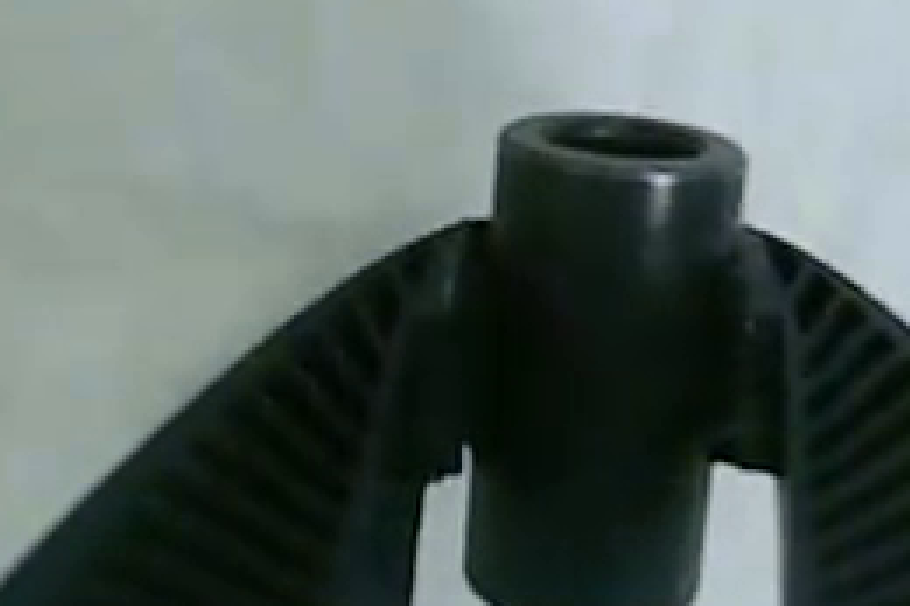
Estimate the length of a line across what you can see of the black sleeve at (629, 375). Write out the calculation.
True span ≈ 2.1 cm
Edge pixels: (475, 362), (743, 386)
Span in the image = √((743 - 475)² + (386 - 362)²) = 269 px
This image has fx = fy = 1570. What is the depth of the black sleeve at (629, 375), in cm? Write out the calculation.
Distance = focal length · true span / span in the image = 1570 · 2.1 / 269 = 12.3 cm
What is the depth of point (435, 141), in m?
0.151
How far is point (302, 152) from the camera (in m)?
0.150
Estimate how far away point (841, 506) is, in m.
0.098
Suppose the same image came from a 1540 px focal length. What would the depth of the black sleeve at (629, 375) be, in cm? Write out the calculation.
Distance = focal length · true span / span in the image = 1540 · 2.1 / 269 = 12.0 cm
